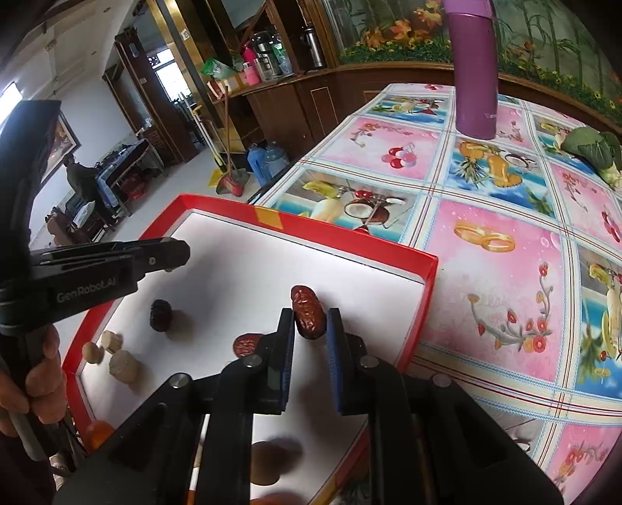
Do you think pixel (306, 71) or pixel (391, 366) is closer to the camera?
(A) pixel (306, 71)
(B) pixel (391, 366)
B
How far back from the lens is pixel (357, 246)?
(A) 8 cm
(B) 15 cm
B
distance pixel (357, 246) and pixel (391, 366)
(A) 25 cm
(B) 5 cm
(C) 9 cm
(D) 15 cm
C
